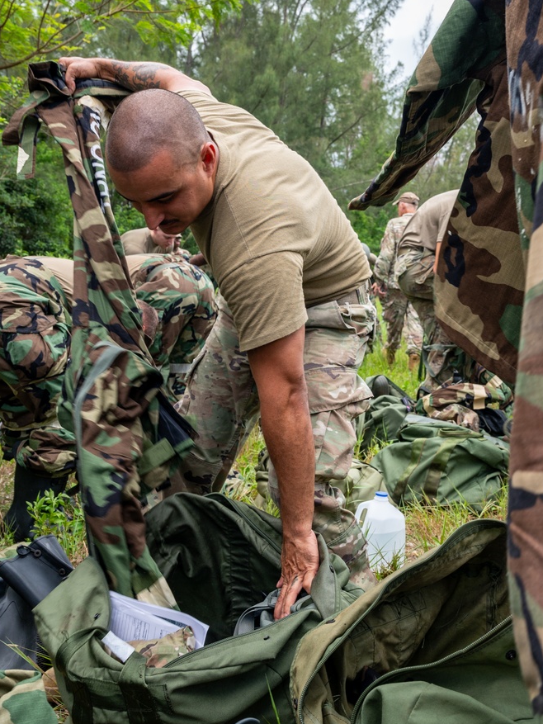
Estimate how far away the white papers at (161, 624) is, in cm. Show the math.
Opposite edges: (110, 619), (203, 646)
True size ≈ 26.2 cm
Size in pixels = √((203 − 110)² + (646 − 619)²) = 97 px
Focal length ≈ 690 px
Distance from the camera = focal length × true size ÷ size in pixels = 690 × 26.2 ÷ 97 = 186.4 cm
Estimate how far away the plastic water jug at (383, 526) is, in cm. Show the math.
Opposite edges: (371, 499), (390, 563)
True size ≈ 29.3 cm
Size in pixels = √((390 − 371)² + (563 − 499)²) = 67 px
Distance from the camera = focal length × true size ÷ size in pixels = 690 × 29.3 ÷ 67 = 301.7 cm
